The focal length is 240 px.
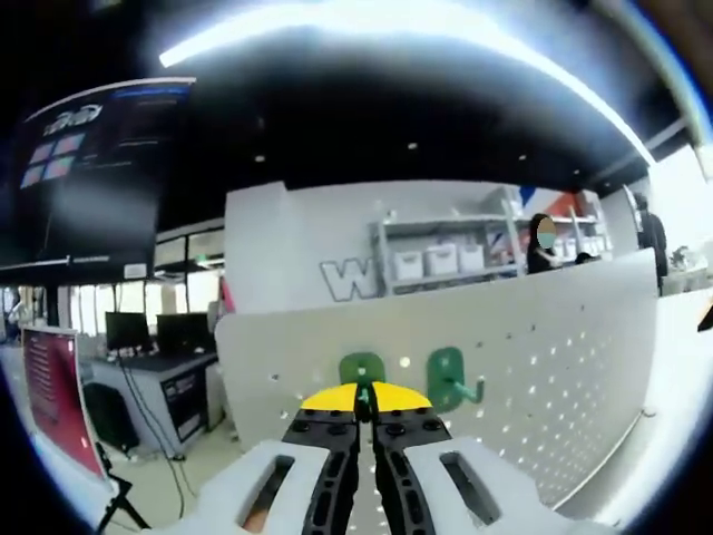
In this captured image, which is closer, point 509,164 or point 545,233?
point 545,233

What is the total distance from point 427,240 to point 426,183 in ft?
2.660

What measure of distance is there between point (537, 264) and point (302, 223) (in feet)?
7.850

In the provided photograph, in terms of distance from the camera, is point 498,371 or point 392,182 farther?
point 392,182

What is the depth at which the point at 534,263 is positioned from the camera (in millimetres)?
1272

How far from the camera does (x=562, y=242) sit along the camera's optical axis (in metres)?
2.375

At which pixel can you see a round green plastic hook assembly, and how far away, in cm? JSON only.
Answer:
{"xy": [361, 371], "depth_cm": 11.9}

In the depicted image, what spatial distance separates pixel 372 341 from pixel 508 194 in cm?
291.8

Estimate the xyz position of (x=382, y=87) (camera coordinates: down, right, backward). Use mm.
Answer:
(-1545, 185, -1532)

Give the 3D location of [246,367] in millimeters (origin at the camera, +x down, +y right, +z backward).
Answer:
(56, -67, -121)

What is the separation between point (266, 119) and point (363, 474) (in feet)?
7.654

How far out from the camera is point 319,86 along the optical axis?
1.458m

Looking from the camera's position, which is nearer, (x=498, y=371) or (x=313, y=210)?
(x=498, y=371)

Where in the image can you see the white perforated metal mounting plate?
[579, 336]

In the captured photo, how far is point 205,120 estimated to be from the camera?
57.12 inches

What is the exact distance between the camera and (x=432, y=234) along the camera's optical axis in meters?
2.595

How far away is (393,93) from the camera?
1595mm

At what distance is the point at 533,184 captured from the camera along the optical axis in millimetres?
2941

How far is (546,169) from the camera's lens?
254.7cm
